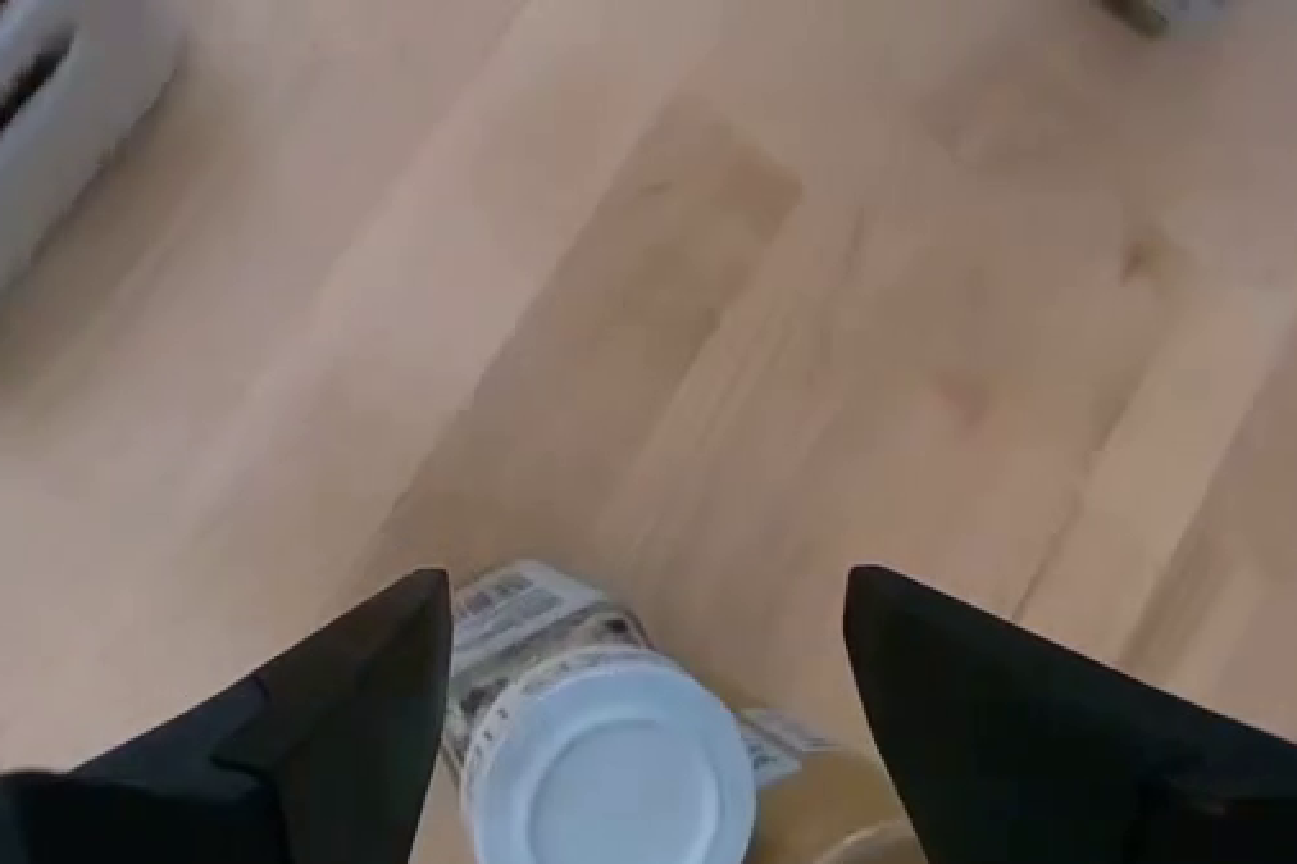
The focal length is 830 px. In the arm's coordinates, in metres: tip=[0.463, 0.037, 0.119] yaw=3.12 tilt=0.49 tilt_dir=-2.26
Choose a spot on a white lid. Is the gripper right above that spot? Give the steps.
White lid: pixel (611, 783)
Where the gripper would land: (464, 553)
Offset right in the picture ≈ 0.001 m
Offset up in the picture ≈ -0.026 m
Picture right, in the arm's axes = (cos(yaw), sin(yaw)) = (cos(3.12), sin(3.12)) = (-1.000, 0.022)
Picture up, in the arm's axes = (-sin(yaw), cos(yaw)) = (-0.022, -1.000)
Move = offset right × picture right + offset up × picture up = 0.001 × (-1.000, 0.022) + (-0.026) × (-0.022, -1.000) = (0.000, 0.026) m
New position = tip + move = (0.463, 0.037) + (0.000, 0.026) = (0.463, 0.063) m
Distance to move = √(0.000² + 0.026²) = 0.026 m
Lined up (within 0.02 m)? 0.026 ≥ 0.02, so no
